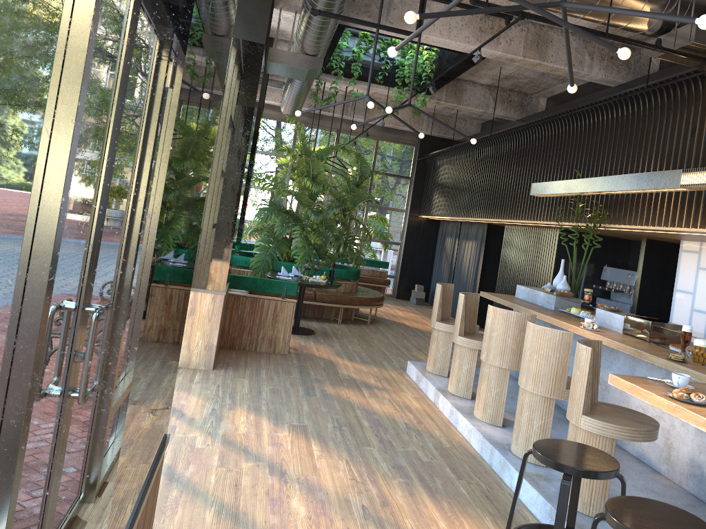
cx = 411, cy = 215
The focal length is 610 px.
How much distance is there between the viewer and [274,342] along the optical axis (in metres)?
7.14

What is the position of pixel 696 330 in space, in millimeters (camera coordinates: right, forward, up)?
(3127, 6705, -1257)

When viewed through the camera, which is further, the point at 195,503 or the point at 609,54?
the point at 609,54

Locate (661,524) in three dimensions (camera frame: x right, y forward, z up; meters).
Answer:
(0.94, 2.30, -1.16)

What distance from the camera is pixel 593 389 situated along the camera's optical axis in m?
4.01

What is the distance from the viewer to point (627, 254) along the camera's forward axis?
927 centimetres

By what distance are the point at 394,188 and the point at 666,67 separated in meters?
8.02

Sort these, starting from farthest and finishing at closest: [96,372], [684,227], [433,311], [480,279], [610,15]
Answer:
[480,279], [433,311], [684,227], [610,15], [96,372]

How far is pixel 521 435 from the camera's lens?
443cm

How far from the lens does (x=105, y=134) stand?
1.23 metres

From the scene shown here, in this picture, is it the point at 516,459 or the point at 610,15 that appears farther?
the point at 610,15

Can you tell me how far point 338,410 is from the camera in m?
5.35

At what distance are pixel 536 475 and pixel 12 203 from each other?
12.5 feet

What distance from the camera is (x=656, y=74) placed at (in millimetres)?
7298

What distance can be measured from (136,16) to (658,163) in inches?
230

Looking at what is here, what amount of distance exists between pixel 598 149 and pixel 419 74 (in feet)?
12.6

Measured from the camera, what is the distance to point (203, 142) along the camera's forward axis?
187 cm

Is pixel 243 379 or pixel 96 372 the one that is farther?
pixel 243 379

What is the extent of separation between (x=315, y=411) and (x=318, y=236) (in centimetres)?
638

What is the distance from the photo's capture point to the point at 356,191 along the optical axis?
1096 centimetres

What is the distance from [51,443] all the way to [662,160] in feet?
19.5

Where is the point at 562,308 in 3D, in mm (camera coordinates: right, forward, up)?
(1569, 6332, -959)

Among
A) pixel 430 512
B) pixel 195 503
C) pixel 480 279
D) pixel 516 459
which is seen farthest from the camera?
pixel 480 279
